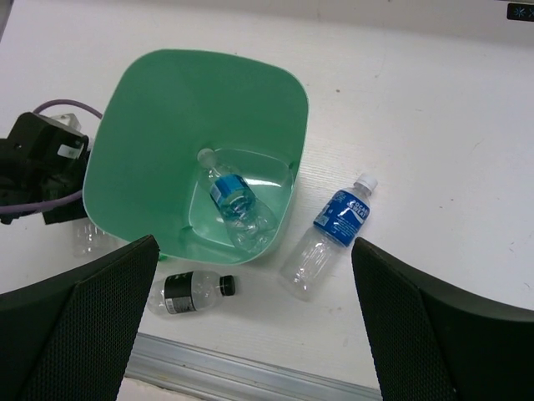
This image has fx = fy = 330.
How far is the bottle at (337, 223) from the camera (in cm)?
53.1
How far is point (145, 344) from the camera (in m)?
0.547
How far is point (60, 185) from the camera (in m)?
0.402
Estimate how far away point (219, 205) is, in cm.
47.2
